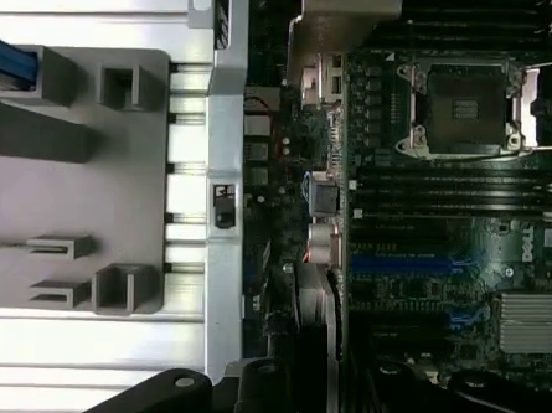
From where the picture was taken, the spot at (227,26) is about 9.0 inches away.
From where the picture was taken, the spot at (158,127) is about 15.0 inches away.
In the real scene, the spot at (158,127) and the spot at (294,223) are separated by 5.1 inches, point to point.
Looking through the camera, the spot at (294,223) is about 14.4 inches away.
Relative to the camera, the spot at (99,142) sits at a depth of 15.1 inches.
